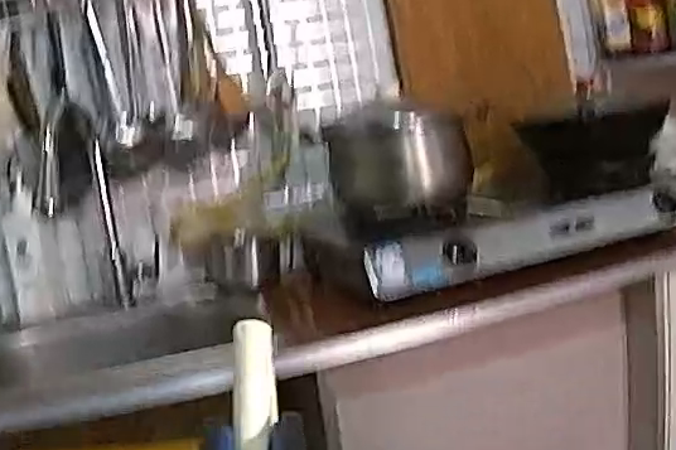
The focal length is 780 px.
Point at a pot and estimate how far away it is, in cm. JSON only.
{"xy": [394, 155], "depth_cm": 121.3}
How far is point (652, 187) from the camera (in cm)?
122.8
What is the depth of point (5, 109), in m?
1.351
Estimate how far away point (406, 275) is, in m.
1.093
